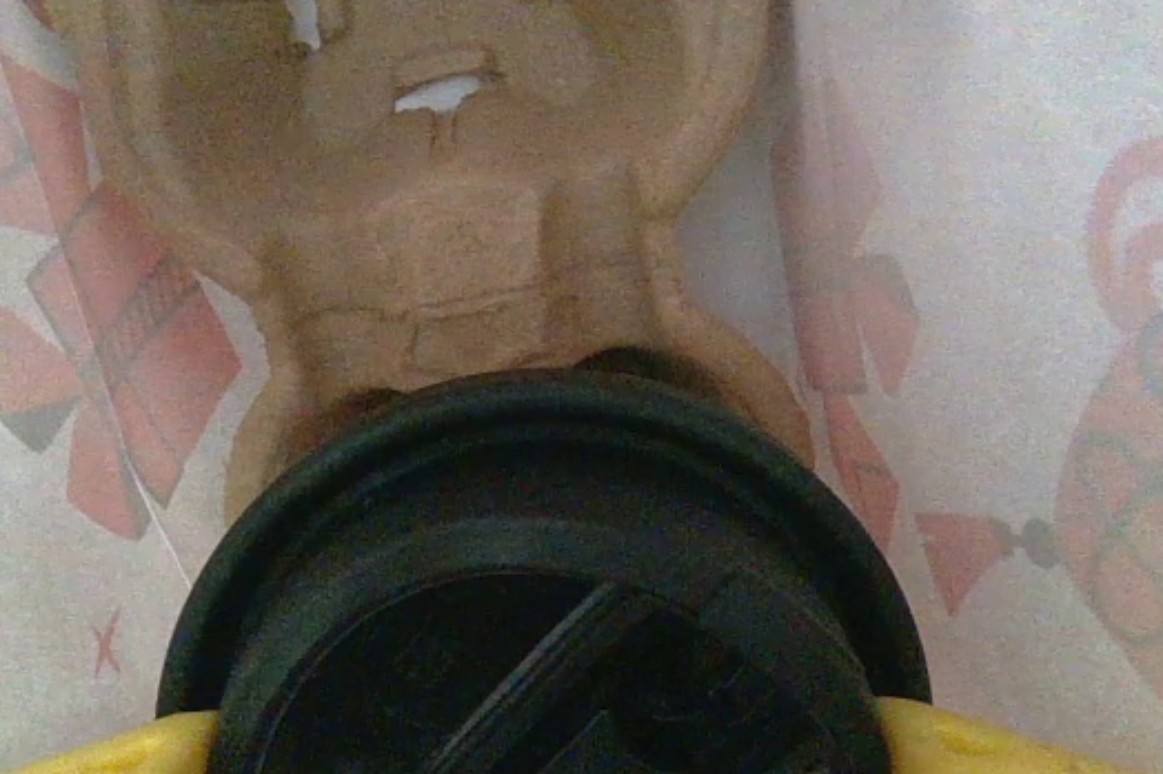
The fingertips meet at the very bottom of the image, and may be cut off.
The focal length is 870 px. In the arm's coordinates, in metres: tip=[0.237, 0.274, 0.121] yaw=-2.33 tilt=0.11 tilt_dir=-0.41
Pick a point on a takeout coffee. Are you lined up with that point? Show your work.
Takeout coffee: at (540, 719)
Where the gripper would land: (541, 756)
Error right in the image ≈ 0.001 m
Error up in the image ≈ 0.012 m
Image right, in the arm's axes = (cos(yaw), sin(yaw)) = (cos(-2.33), sin(-2.33)) = (-0.688, -0.725)
Image up, in the arm's axes = (-sin(yaw), cos(yaw)) = (0.725, -0.688)
Move = error right × image right + error up × image up = 0.001 × (-0.688, -0.725) + 0.012 × (0.725, -0.688) = (0.008, -0.009) m
New position = tip + move = (0.237, 0.274) + (0.008, -0.009) = (0.245, 0.265) m
Distance to move = √(0.008² + (-0.009)²) = 0.012 m
Lined up (within 0.02 m)? 0.012 < 0.02, so yes
